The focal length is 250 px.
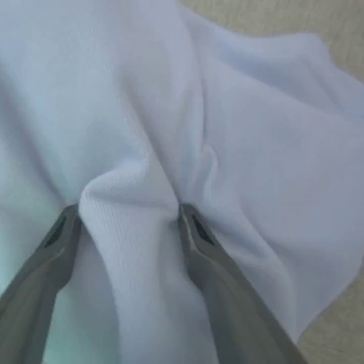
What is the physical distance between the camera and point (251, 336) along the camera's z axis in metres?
0.059

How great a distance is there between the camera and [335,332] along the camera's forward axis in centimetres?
12.3

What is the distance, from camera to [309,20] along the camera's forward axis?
5.91 inches

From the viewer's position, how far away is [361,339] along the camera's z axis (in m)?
0.124

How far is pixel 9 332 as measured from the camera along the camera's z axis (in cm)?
4.8

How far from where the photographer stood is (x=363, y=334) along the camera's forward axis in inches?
4.91

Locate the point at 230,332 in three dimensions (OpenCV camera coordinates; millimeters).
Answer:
(11, 36, 62)

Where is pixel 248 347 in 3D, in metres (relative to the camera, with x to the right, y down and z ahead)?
(0.014, 0.036, 0.057)

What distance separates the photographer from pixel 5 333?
48mm

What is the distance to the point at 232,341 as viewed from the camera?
0.198ft

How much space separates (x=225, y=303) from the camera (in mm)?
67
